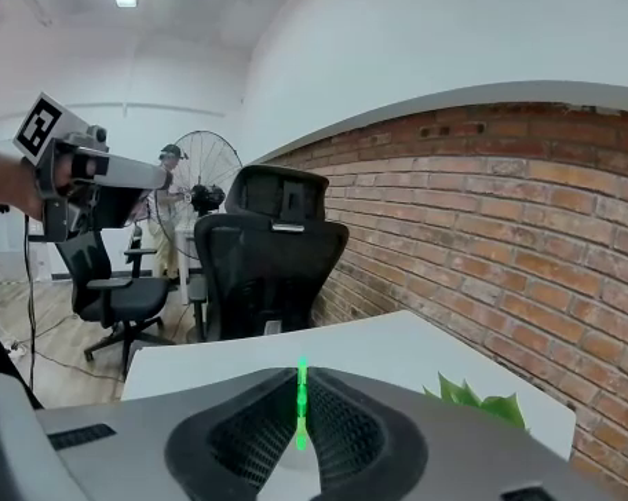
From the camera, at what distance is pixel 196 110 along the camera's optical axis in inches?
86.01

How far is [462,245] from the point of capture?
0.560m

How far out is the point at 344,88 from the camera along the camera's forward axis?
796mm

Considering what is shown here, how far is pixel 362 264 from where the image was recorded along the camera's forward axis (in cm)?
90.5

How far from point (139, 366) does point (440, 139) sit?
3.295 ft

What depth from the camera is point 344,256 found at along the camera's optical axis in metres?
1.004

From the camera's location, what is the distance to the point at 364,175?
2.970ft

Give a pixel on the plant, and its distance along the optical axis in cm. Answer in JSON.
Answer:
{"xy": [474, 401], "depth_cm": 16.3}

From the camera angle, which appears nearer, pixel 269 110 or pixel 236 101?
pixel 269 110

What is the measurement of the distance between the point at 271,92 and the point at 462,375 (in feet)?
6.919

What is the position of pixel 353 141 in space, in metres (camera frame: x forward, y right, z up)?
(0.956, 0.191, 0.530)

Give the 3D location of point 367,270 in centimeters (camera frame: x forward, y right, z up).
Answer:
(88.3, 22.9, -8.4)

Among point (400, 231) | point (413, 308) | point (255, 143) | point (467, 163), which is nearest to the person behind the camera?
point (467, 163)

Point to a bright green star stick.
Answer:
(302, 403)

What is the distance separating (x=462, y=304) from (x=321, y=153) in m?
1.040

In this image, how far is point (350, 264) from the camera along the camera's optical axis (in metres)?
0.972

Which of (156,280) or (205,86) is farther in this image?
(205,86)

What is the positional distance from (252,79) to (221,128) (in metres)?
0.740

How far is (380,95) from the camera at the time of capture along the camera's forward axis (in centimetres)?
64.2
